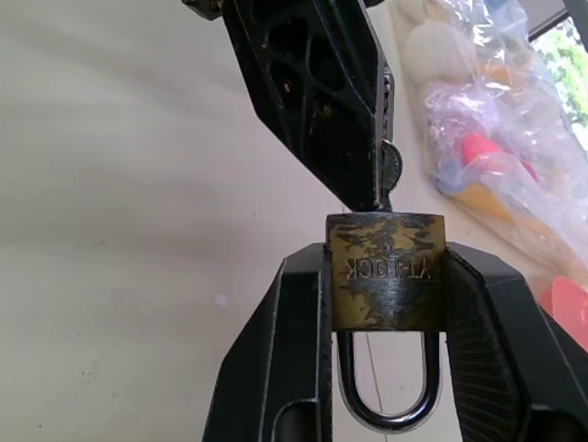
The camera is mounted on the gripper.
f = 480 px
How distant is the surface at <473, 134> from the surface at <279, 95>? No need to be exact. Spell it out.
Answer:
Four hundred five millimetres
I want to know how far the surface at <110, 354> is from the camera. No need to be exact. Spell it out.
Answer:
One hundred eighty-eight millimetres
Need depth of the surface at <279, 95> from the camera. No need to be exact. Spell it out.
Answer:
One hundred eight millimetres
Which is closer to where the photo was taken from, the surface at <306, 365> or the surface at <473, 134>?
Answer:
The surface at <306, 365>
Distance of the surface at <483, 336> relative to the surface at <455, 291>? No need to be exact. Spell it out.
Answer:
Eighteen millimetres
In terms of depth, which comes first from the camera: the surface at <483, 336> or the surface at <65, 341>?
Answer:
The surface at <483, 336>
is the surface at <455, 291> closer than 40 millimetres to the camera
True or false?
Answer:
False
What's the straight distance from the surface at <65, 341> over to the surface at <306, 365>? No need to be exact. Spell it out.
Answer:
One hundred forty-nine millimetres
